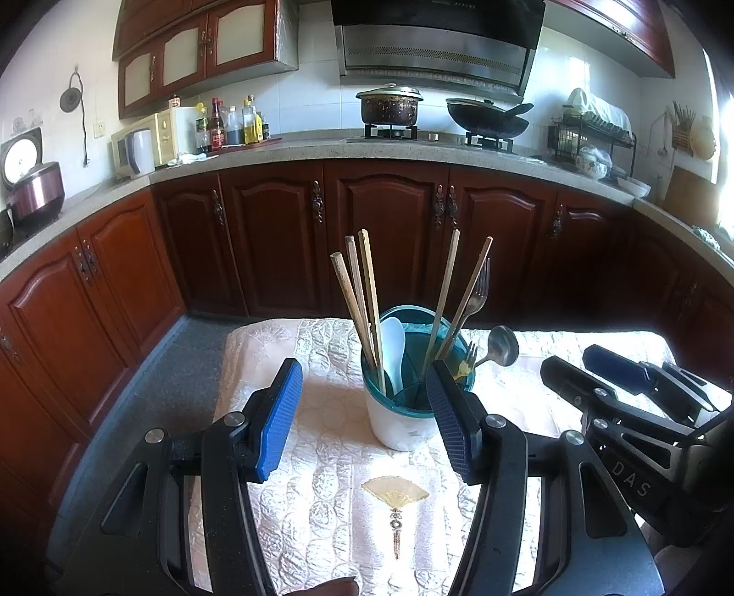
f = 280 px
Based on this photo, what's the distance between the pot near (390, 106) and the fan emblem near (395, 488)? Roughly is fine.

Approx. 107 cm.

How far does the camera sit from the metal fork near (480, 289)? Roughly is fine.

Approx. 28 cm.

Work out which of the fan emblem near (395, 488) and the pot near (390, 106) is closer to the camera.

The fan emblem.

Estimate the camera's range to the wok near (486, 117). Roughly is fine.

Approx. 79 cm.

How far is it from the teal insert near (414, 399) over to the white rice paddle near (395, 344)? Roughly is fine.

Approx. 7 cm.

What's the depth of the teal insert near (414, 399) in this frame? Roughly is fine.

Approx. 30 cm.

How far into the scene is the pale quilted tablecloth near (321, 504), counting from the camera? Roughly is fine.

Approx. 25 cm.

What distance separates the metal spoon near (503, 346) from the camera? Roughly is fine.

Approx. 23 cm.

